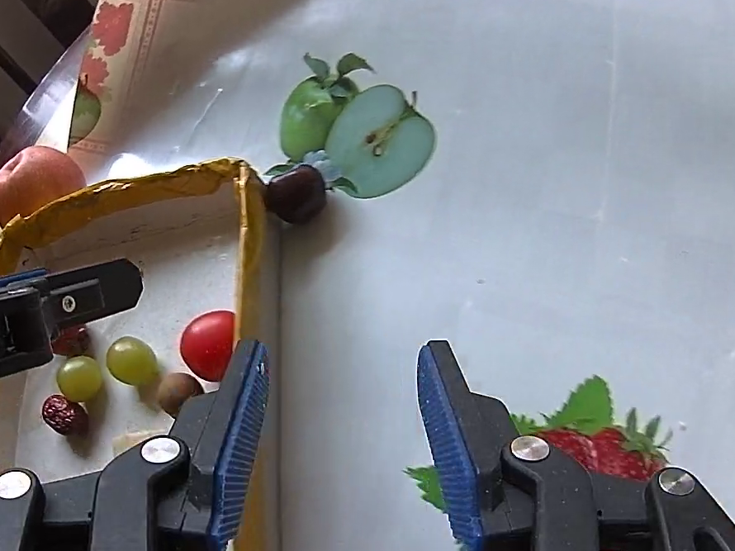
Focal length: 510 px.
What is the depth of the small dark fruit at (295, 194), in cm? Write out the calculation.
True size ~ 2.5 cm
Edges: (285, 172), (308, 221)
Size in pixels = sqrt((308 - 285)**2 + (221 - 172)**2) = 54 px
Distance from the camera = focal length * true size / size in pixels = 510 * 2.5 / 54 = 23.6 cm
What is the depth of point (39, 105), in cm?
53.6
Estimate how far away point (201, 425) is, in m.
0.087
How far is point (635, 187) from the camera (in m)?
0.188
